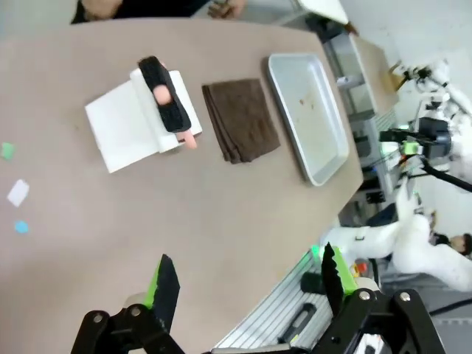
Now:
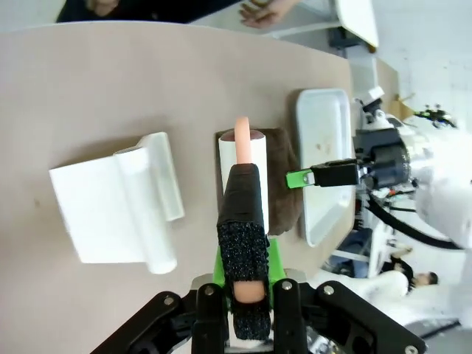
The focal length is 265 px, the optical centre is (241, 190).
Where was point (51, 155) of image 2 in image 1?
[84, 96]
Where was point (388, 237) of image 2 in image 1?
[414, 206]
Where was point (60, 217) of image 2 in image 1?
[94, 138]
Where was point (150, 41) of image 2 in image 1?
[143, 29]
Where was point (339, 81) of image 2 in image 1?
[308, 48]
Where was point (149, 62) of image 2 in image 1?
[145, 42]
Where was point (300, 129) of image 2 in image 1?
[276, 82]
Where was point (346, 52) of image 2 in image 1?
[332, 44]
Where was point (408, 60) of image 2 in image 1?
[390, 35]
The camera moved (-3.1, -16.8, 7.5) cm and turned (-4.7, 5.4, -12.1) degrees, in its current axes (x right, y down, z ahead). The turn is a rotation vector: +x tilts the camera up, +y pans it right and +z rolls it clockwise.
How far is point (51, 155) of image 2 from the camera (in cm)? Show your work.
In image 1: (84, 96)
Lens distortion: too large to triangulate
Estimated depth ≈ 20.9 cm
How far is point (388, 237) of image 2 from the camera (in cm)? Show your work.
In image 1: (414, 206)
Lens distortion: too large to triangulate
Estimated depth ≈ 242.0 cm
